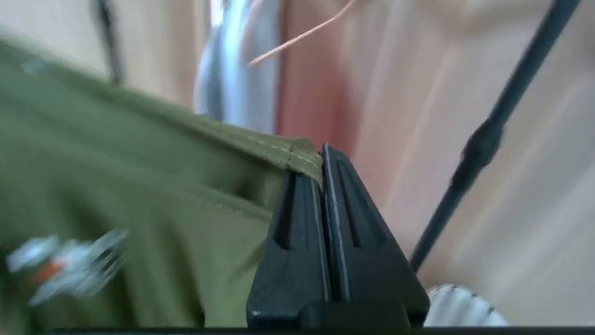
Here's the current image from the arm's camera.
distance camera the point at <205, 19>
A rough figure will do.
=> The point at <205, 19> sits about 61 cm away.
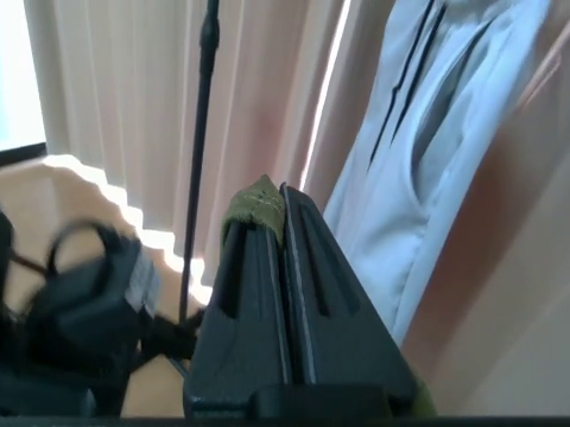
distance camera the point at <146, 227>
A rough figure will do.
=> The point at <146, 227> sits about 125 cm away.
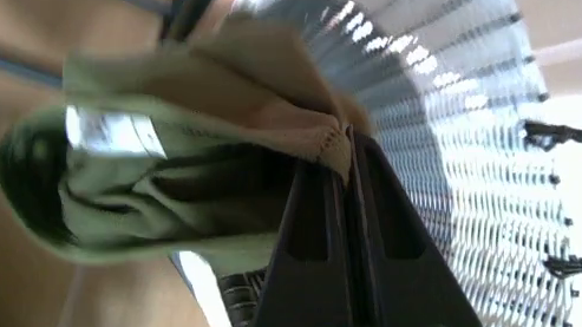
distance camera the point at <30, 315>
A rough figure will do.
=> The point at <30, 315> sits about 53 cm away.
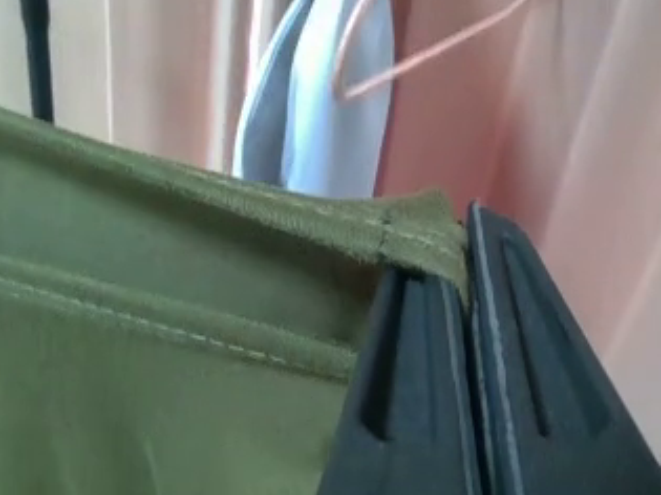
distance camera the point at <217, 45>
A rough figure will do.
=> The point at <217, 45> sits about 73 cm away.
